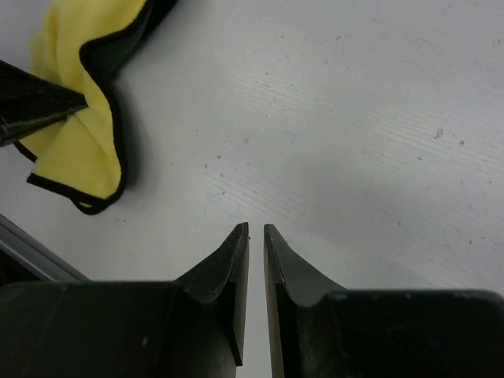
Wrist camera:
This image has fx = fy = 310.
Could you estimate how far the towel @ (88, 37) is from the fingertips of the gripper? 10.1 in
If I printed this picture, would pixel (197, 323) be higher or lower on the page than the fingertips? lower
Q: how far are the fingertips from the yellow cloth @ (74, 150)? 9.1 in
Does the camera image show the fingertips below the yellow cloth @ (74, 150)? yes
